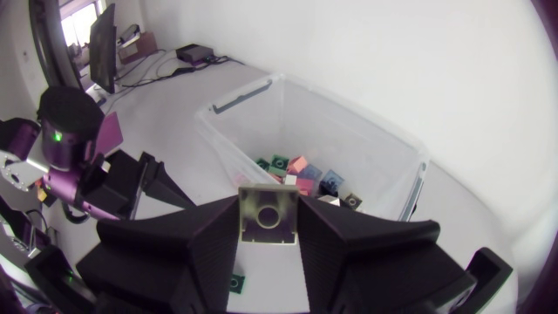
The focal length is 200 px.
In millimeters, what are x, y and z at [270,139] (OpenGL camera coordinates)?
(-1, 14, -404)

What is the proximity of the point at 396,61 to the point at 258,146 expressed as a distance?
387 millimetres

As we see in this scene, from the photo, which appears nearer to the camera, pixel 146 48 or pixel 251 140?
pixel 251 140

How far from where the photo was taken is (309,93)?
315 millimetres

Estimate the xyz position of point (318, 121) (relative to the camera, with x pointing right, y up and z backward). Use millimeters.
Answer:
(80, 43, -328)

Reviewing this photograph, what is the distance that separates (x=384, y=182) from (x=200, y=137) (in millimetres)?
424

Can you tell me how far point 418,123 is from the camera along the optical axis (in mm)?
410

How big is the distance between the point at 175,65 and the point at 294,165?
2.774 ft

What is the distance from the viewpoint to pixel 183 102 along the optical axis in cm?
60.7

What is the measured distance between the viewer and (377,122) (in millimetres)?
251

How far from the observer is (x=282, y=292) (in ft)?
0.794

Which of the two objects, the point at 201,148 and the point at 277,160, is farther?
the point at 201,148

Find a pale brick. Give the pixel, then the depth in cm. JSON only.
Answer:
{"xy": [268, 217], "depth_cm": 10.5}

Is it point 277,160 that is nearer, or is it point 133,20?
point 277,160

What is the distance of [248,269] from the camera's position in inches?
10.64

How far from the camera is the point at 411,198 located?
170 mm

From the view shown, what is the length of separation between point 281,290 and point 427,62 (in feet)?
1.767

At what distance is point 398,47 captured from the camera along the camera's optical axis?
13.85 inches
